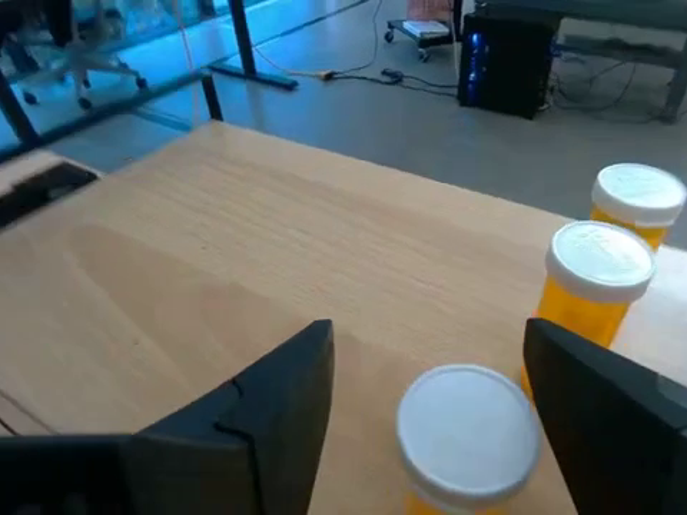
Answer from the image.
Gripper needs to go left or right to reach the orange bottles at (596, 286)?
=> Easy: right.
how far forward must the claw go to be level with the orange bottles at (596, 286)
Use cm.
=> Roughly 1.3 cm.
